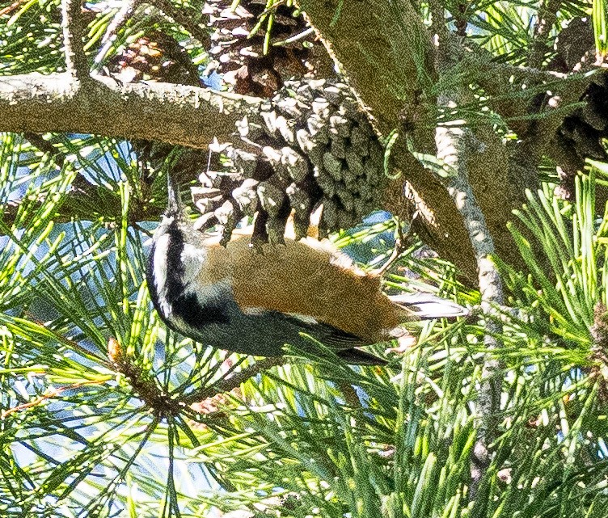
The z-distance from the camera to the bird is 44 centimeters.
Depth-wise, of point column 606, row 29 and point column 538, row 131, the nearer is point column 606, row 29.
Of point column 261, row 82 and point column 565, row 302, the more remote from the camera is point column 261, row 82.
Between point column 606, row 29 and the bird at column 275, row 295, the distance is 16 centimeters.
